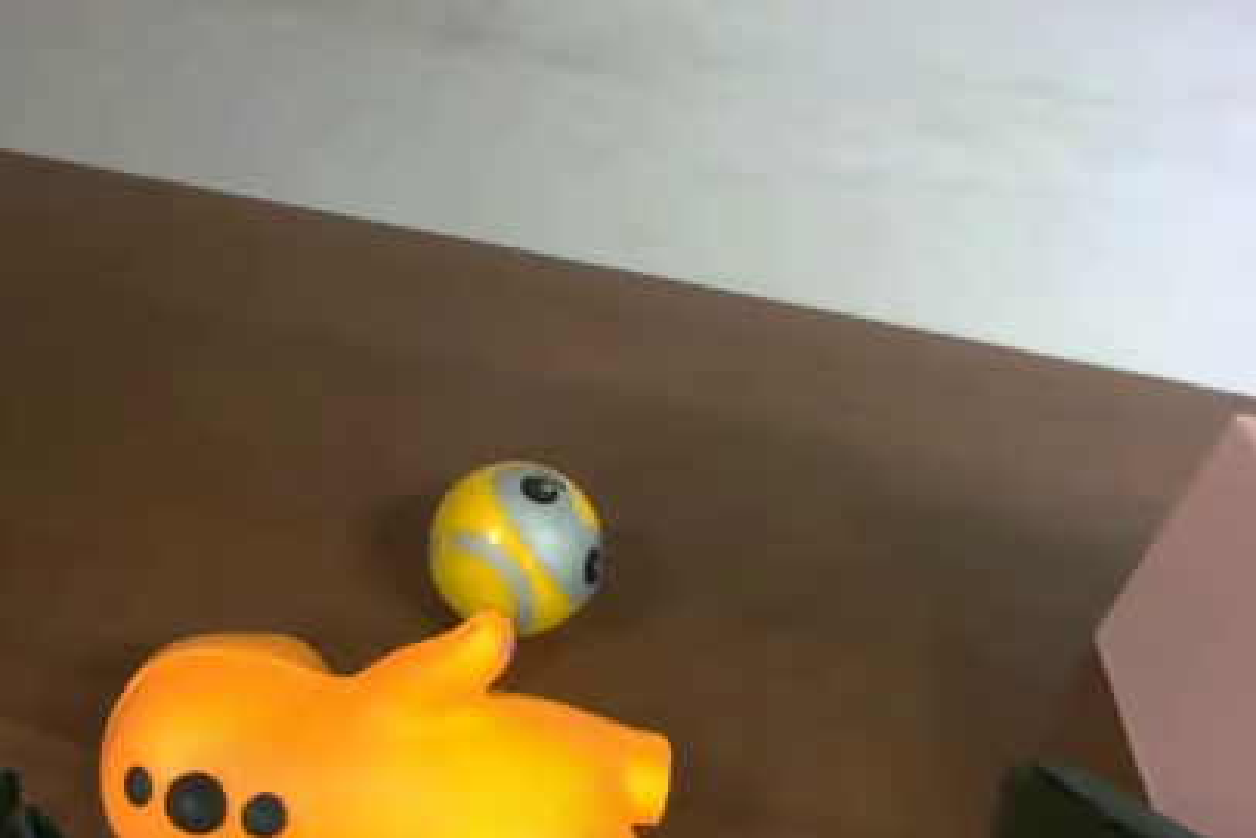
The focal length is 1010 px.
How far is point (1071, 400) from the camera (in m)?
0.544
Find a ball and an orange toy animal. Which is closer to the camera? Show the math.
Ball: pixel (515, 533), depth ≈ 30.6 cm
Orange toy animal: pixel (406, 799), depth ≈ 21.5 cm
Comparison: 21.5 < 30.6
Closer to the camera: orange toy animal
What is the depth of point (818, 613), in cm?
37.3
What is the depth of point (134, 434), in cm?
41.0
